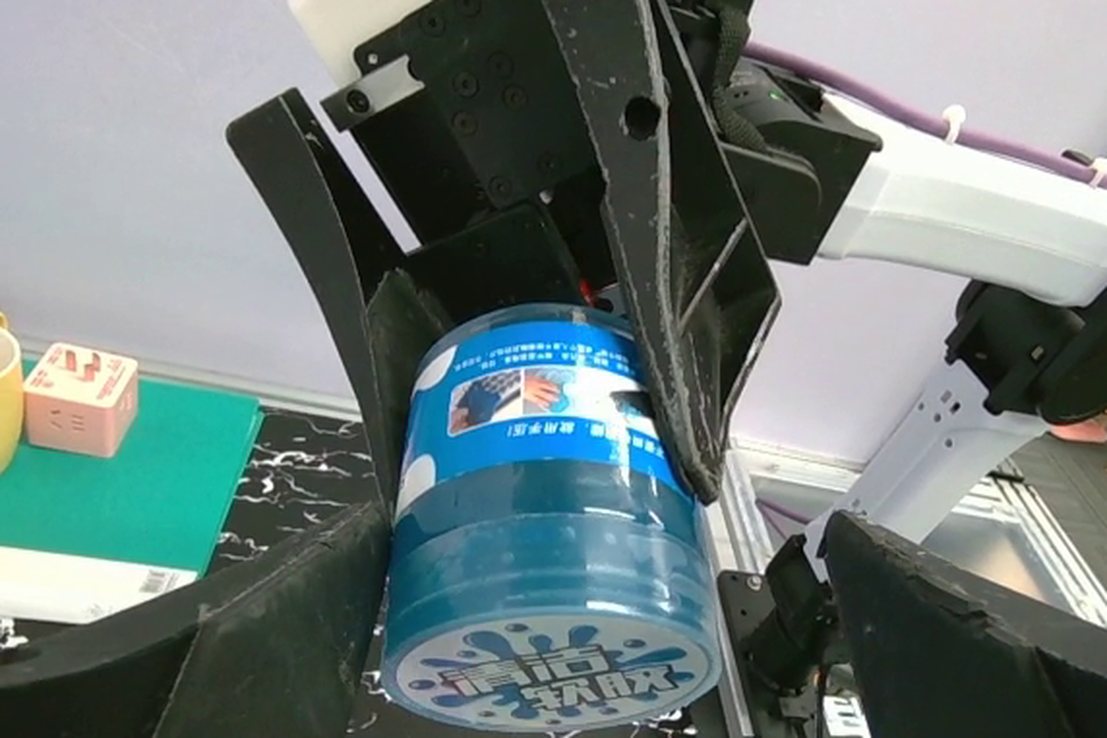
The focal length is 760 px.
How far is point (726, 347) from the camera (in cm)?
19.3
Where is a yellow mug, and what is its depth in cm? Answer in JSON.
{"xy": [4, 388], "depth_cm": 51.0}
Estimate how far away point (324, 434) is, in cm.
70.1
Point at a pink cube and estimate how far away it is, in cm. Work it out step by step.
Position in the image: (78, 394)
Edges: (70, 452), (89, 349)
Span in the image = √((89 - 70)² + (452 - 349)²) = 105 px
True span ≈ 8.2 cm
Distance from the camera = focal length · true span / span in the image = 760 · 8.2 / 105 = 59.4 cm
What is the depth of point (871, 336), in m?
0.86
